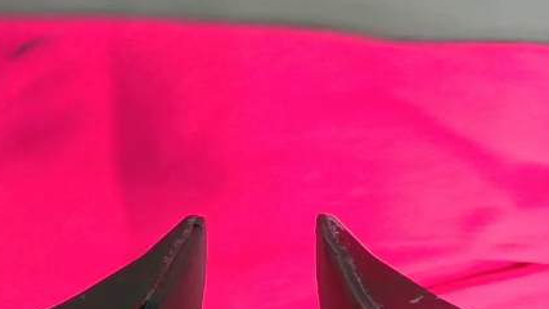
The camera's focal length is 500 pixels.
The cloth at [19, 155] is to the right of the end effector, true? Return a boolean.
false
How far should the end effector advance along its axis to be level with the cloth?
1.5 centimetres
